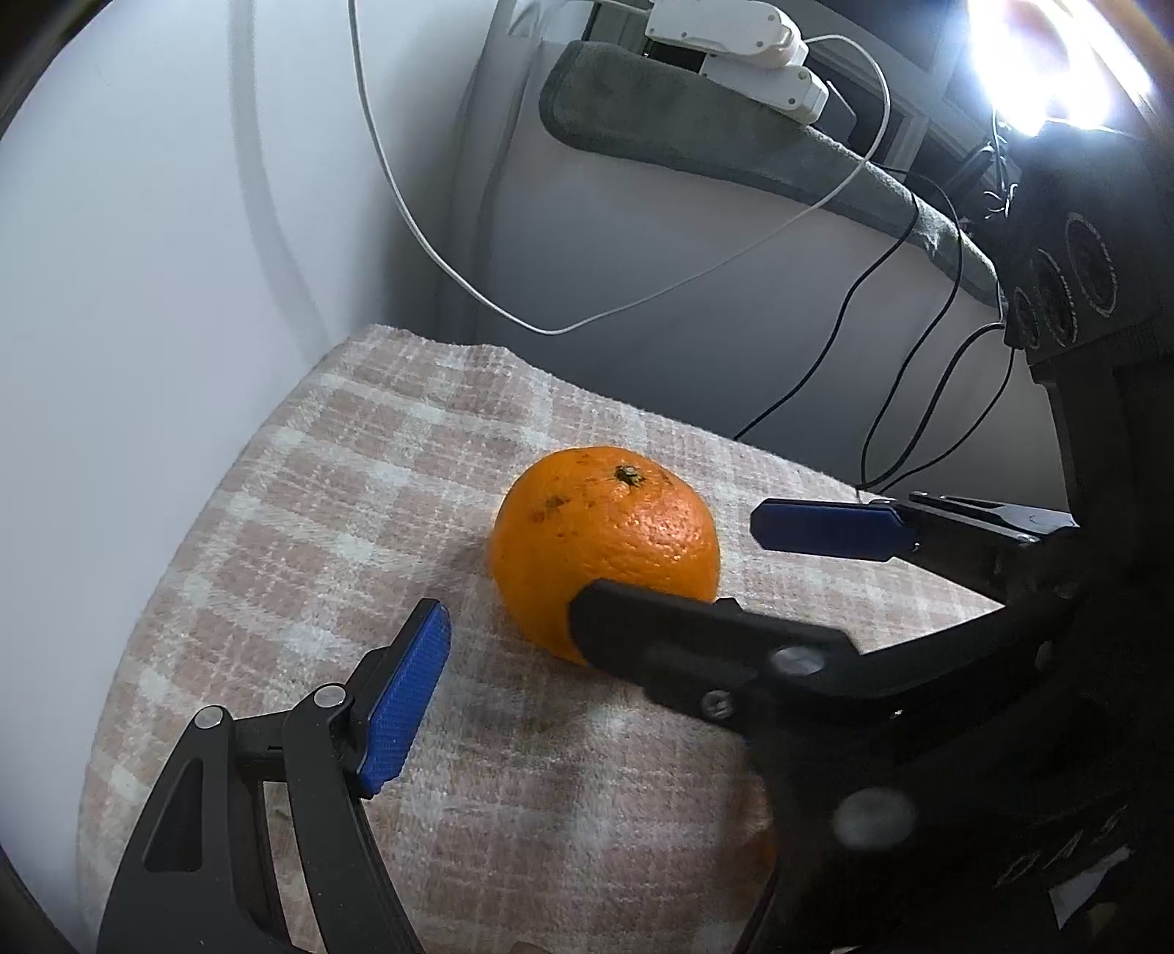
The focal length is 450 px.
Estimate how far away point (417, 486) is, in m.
0.169
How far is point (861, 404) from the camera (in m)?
0.361
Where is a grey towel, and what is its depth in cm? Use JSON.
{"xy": [734, 140], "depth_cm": 22.8}
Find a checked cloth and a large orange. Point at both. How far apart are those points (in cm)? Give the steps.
Checked cloth: pixel (309, 514), depth ≈ 14.6 cm
Large orange: pixel (602, 544), depth ≈ 11.4 cm
Difference across the image ≈ 10.6 cm
Depth difference = 14.6 − 11.4 = 3.2 cm
Straight-line distance = √(difference across the image² + depth difference²) = √(10.6² + 3.2²) = 11.1 cm
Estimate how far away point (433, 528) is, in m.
0.159
